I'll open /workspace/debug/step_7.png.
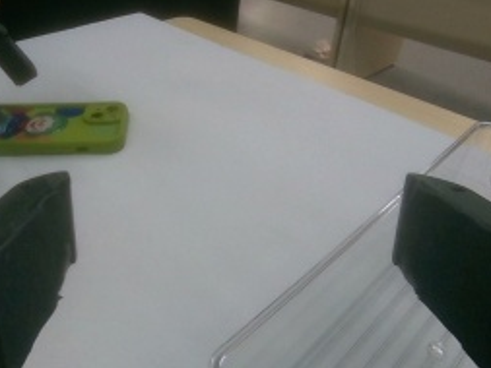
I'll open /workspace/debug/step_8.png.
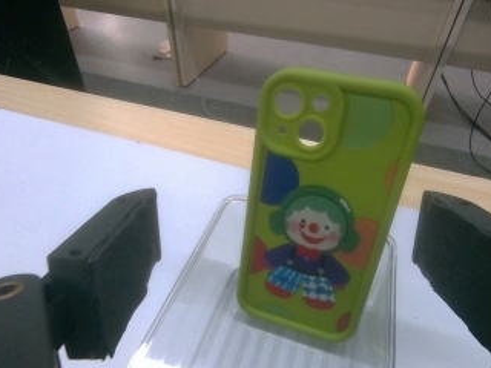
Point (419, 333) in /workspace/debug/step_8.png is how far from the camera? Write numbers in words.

twenty-two centimetres

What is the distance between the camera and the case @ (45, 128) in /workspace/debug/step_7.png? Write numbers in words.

thirty-six centimetres

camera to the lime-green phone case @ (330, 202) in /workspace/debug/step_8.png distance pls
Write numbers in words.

seventeen centimetres

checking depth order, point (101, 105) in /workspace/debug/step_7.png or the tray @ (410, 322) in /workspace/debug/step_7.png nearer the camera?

the tray @ (410, 322) in /workspace/debug/step_7.png

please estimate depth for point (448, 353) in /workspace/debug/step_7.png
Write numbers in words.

twenty-four centimetres

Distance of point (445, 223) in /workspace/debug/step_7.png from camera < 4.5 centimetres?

no

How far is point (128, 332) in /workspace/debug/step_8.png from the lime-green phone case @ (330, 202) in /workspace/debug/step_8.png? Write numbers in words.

fifteen centimetres

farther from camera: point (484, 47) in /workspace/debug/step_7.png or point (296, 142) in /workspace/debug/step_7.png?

point (484, 47) in /workspace/debug/step_7.png

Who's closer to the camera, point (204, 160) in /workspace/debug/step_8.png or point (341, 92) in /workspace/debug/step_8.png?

point (341, 92) in /workspace/debug/step_8.png

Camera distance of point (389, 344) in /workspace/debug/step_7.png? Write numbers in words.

twenty-four centimetres

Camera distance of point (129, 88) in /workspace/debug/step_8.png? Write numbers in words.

one hundred eighty centimetres

